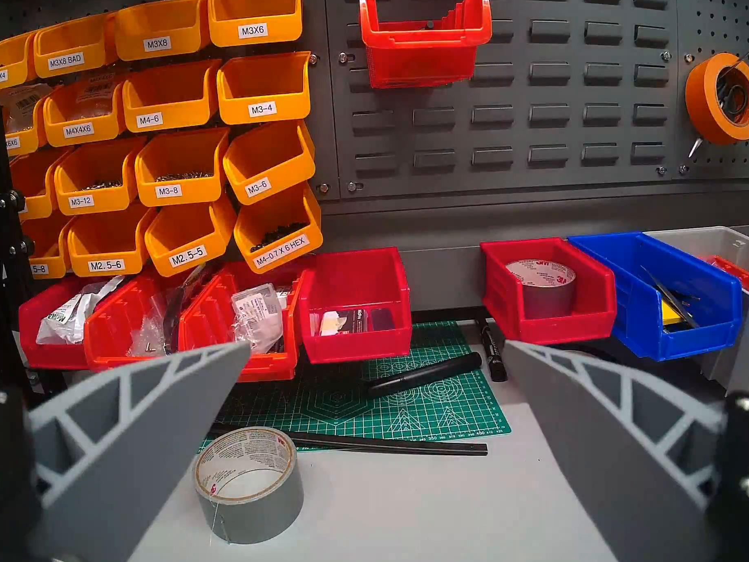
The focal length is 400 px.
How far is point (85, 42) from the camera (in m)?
0.369
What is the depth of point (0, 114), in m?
0.331
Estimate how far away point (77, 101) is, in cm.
41.8
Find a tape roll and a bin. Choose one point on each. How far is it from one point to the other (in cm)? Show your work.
Tape roll: at (246, 474), depth ≈ 34.8 cm
Bin: at (282, 147), depth ≈ 45.1 cm
Difference in the image plane ≈ 32.4 cm
Depth difference = 45.1 - 34.8 = 10.3 cm
Total distance = sqrt(difference in the image plane^2 + depth difference^2) = sqrt(32.4^2 + 10.3^2) = 34.0 cm
